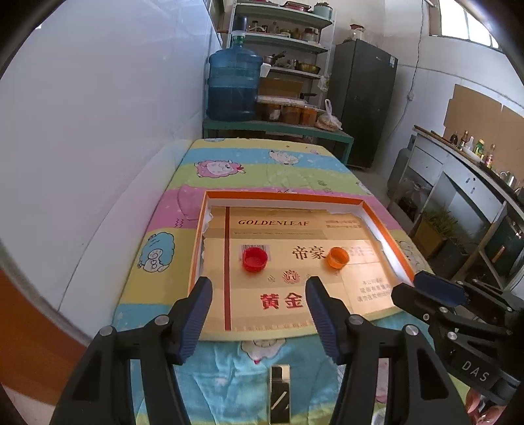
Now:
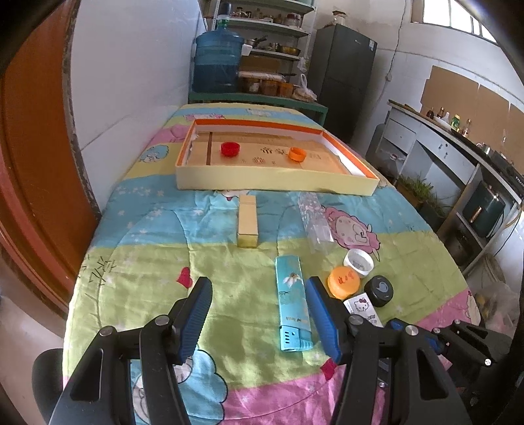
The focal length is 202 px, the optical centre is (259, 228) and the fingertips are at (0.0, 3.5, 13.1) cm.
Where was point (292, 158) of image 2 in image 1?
[332, 265]
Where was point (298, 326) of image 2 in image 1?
out of view
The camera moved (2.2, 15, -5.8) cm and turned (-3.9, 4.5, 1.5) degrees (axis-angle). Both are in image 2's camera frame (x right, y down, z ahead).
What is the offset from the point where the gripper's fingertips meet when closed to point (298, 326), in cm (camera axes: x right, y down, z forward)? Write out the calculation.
Match in image 1: out of view, so can't triangulate
Estimated depth ≈ 12.7 cm
Right of the camera ≈ 2.7 cm
Down from the camera ≈ 6.9 cm
Offset = (right, down, depth) - fingertips = (2.7, 6.9, 12.7) - (0.0, 3.5, 13.1) = (2.7, 3.4, -0.4) cm
Between the fingers? no
